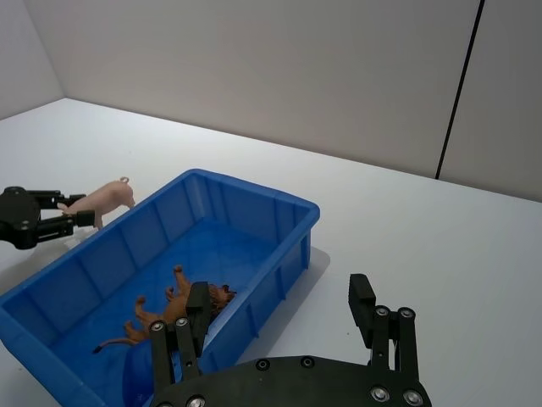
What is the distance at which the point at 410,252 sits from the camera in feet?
1.210

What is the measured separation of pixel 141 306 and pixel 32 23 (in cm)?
84.3

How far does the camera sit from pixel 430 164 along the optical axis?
47.8 cm

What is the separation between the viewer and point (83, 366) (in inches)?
11.27

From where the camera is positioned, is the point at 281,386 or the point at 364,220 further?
the point at 364,220

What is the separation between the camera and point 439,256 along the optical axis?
1.185 feet

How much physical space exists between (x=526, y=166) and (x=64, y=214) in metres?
0.560

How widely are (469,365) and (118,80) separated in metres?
0.804

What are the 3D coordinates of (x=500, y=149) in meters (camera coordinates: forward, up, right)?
(0.419, 0.069, 0.294)

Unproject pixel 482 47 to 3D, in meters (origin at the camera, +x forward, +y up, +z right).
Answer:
(0.374, 0.177, 0.241)

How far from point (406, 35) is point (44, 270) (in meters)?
0.465

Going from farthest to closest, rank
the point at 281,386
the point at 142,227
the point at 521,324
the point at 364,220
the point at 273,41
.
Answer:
1. the point at 273,41
2. the point at 364,220
3. the point at 142,227
4. the point at 521,324
5. the point at 281,386

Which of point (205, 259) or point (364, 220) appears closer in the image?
point (205, 259)

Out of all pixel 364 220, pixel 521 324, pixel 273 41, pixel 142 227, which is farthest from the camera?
pixel 273 41

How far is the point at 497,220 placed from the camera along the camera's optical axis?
1.307 feet

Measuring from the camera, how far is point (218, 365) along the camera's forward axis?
25.2 cm

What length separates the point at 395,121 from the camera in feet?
1.544

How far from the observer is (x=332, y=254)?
374 millimetres

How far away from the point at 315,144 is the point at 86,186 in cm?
38.0

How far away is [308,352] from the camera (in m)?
0.284

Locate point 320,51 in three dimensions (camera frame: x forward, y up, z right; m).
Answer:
(0.474, 0.218, 0.073)

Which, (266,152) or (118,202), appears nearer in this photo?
(118,202)

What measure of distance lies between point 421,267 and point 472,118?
0.210 metres
